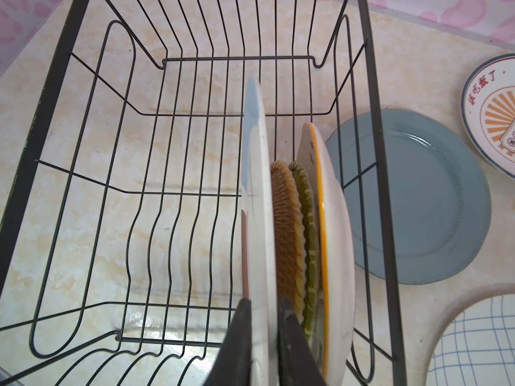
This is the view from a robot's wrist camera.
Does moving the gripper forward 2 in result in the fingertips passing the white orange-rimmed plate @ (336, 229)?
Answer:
Yes
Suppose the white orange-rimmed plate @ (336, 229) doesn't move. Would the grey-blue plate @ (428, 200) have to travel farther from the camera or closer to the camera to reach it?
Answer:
closer
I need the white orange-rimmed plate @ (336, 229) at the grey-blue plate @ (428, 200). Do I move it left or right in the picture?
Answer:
right
